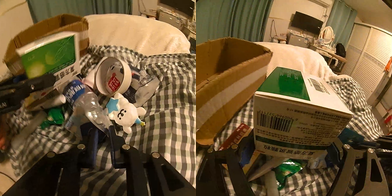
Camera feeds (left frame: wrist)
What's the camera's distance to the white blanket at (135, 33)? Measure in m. About 0.349 m.
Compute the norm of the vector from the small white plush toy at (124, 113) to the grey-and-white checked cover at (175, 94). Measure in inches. It comes to 4.7 in.
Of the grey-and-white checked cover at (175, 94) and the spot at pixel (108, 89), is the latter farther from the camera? yes
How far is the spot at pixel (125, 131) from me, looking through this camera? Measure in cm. 16.2 cm or so.
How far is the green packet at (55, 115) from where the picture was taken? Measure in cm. 20.4 cm.
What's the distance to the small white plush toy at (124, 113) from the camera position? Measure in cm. About 16.0 cm.
